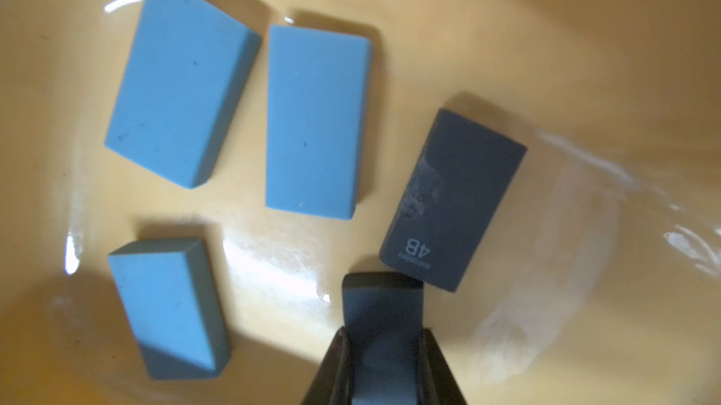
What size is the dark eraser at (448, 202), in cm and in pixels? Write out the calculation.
Actual span ≈ 4.2 cm
Edges: (414, 277), (484, 127)
Apparent span = √((484 - 414)² + (277 - 127)²) = 166 px
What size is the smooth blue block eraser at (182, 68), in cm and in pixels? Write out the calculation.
Actual span ≈ 4.1 cm
Edges: (145, 167), (208, 2)
Apparent span = √((208 - 145)² + (167 - 2)²) = 177 px
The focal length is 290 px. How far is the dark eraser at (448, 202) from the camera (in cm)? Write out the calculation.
Distance = focal length · actual span / apparent span = 290 · 4.2 / 166 = 7.3 cm
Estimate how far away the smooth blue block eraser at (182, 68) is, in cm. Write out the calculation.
Distance = focal length · actual span / apparent span = 290 · 4.1 / 177 = 6.7 cm
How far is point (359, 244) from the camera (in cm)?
8.7
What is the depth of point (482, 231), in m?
0.08
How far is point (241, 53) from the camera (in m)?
0.07
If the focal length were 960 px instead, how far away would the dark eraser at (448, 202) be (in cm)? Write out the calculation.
Distance = focal length · actual span / apparent span = 960 · 4.2 / 166 = 24.3 cm
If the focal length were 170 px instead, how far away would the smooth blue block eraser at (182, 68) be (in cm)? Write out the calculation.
Distance = focal length · actual span / apparent span = 170 · 4.1 / 177 = 3.9 cm
